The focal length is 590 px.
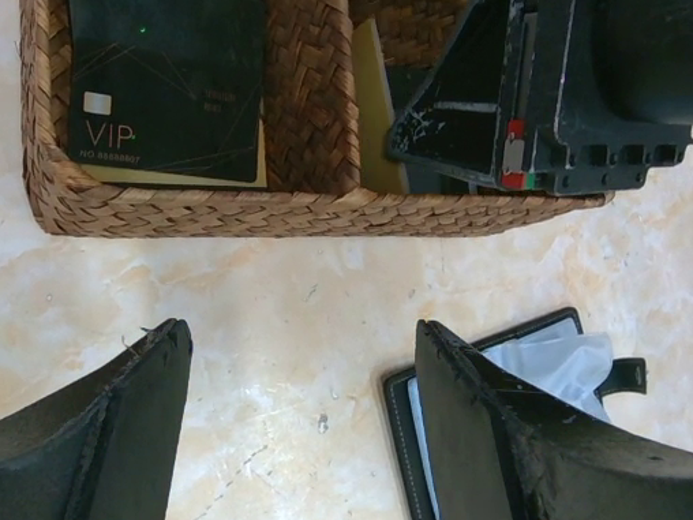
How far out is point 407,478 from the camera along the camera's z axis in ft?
1.004

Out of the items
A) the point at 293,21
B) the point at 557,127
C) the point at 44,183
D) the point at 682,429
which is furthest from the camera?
the point at 682,429

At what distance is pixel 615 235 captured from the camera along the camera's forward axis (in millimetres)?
423

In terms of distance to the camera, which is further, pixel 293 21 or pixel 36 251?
pixel 293 21

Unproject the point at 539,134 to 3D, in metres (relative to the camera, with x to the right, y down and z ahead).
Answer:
(0.052, -0.034, 0.164)

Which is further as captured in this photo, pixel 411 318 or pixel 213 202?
pixel 411 318

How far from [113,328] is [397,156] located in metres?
0.140

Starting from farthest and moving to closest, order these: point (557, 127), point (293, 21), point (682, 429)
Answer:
point (682, 429) → point (293, 21) → point (557, 127)

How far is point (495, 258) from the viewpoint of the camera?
0.361 meters

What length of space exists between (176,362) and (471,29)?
150 millimetres

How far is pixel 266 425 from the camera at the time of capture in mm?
274

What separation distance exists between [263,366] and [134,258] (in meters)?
0.078

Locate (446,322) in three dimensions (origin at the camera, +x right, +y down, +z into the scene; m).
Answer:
(0.055, 0.035, 0.337)

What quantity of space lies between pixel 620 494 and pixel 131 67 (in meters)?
0.250

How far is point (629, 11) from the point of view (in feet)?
0.490

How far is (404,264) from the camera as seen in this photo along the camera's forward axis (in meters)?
0.326

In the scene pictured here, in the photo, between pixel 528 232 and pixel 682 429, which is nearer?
pixel 528 232

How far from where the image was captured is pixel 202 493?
0.255 m

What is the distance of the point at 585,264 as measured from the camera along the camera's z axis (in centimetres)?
40.2

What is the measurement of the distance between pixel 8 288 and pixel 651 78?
0.230 m

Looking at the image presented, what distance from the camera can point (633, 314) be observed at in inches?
16.60

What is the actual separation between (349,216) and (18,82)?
0.149m

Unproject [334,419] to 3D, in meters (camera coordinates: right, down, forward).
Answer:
(-0.006, 0.079, 0.293)
